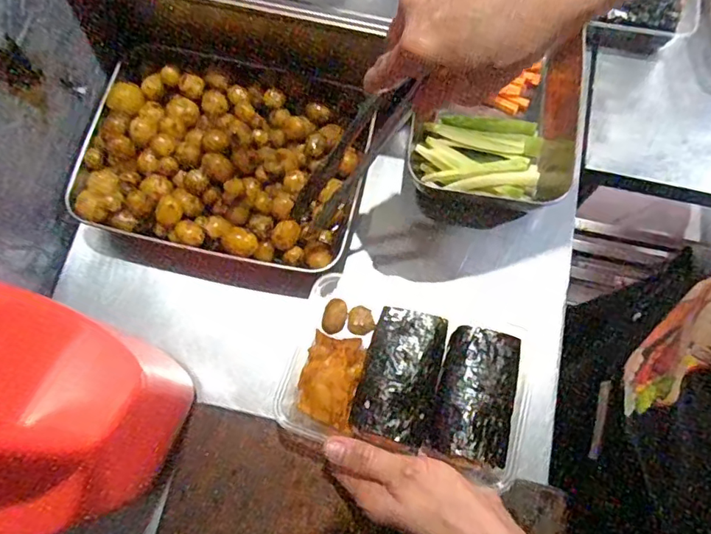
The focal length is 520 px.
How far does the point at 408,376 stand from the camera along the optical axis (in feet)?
1.230

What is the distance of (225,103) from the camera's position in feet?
1.605

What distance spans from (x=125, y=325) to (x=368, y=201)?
27.3 cm

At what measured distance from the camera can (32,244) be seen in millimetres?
454

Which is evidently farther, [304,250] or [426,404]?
[304,250]

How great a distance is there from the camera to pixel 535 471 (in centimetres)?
45.0

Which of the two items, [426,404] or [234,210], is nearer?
[426,404]

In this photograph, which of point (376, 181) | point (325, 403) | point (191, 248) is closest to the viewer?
point (325, 403)

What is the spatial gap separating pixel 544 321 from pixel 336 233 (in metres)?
0.218

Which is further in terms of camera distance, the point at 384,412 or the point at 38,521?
the point at 384,412

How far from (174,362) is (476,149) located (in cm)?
34.7

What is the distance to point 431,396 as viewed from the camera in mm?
369

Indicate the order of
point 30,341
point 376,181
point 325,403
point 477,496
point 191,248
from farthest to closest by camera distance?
point 376,181 → point 191,248 → point 325,403 → point 477,496 → point 30,341

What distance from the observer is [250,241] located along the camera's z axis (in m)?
0.450

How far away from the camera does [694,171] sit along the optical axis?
20.57 inches

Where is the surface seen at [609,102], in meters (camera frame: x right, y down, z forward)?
(0.265, -0.172, 0.544)

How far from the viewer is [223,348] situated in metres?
0.567

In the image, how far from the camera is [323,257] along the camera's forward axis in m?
0.480

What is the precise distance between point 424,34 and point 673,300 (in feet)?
0.944

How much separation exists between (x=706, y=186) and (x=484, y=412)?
1.168 ft

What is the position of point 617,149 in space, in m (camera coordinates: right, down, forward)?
(0.266, -0.119, 0.530)

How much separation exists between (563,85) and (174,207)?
407mm

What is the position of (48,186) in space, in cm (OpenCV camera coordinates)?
(-27.2, -7.1, 46.2)
